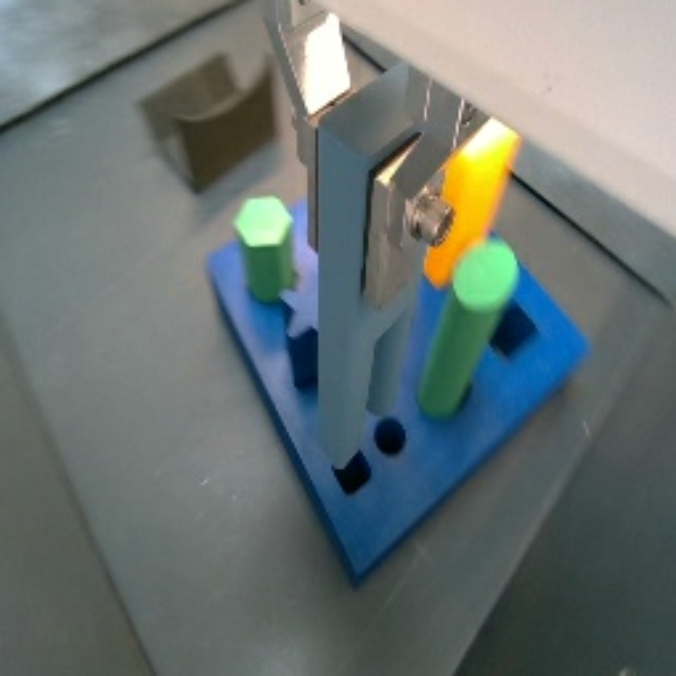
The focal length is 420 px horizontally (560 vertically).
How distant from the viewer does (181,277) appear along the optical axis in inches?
16.12

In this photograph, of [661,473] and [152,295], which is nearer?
[661,473]

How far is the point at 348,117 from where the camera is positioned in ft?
0.380

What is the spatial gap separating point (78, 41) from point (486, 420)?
591 millimetres

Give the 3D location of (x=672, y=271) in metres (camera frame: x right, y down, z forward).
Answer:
(0.326, -0.048, 0.407)

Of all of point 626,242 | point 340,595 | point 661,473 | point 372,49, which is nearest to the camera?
point 661,473

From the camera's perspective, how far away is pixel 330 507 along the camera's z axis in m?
0.272

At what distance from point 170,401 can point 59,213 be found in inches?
9.06

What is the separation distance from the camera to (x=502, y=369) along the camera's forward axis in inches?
12.49

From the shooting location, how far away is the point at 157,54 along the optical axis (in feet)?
1.868

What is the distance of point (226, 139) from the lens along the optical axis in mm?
450

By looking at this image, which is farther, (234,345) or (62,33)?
(62,33)

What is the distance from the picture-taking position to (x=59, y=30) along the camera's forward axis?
0.511 metres

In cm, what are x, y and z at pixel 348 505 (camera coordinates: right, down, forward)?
(0.7, 8.2, 27.2)

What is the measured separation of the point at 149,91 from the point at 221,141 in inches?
6.67

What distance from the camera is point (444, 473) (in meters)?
0.283

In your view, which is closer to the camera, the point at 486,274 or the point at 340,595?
the point at 486,274

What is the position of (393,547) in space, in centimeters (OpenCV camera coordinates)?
(3.8, 10.8, 28.4)

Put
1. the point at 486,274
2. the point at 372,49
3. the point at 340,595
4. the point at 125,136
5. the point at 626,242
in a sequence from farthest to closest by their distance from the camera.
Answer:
1. the point at 372,49
2. the point at 125,136
3. the point at 626,242
4. the point at 340,595
5. the point at 486,274

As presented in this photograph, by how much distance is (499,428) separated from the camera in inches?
11.72

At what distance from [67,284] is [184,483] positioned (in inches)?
8.17

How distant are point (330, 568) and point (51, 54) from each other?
0.564 m
